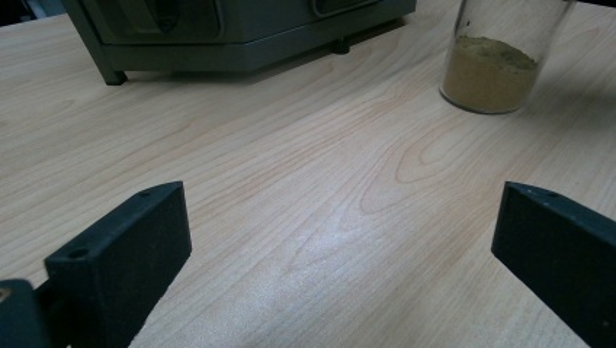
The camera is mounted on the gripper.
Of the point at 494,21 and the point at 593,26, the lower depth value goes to the point at 494,21.
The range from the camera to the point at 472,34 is 14.7 cm.
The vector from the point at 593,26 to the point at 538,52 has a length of 16.9 cm.
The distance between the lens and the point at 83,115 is 17.6 cm.
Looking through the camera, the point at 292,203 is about 12.1 cm away.
